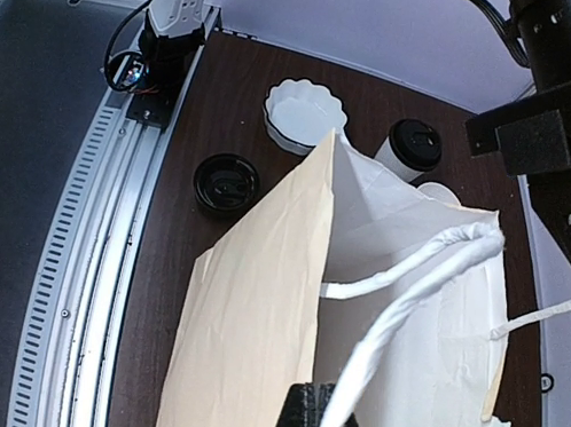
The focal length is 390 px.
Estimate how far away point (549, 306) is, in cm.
65.5
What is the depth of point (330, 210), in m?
0.150
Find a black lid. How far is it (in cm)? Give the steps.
Position in the image: (415, 141)
Opposite edges: (395, 123), (436, 164)
Size in pixels = sqrt((436 - 395)^2 + (164 - 123)^2) = 58 px
Physical size: about 8.3 cm
Depth = focal length * physical size / size in pixels = 390 * 8.3 / 58 = 55.8 cm
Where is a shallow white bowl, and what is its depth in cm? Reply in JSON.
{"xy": [303, 111], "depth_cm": 64.2}
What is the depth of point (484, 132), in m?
0.117
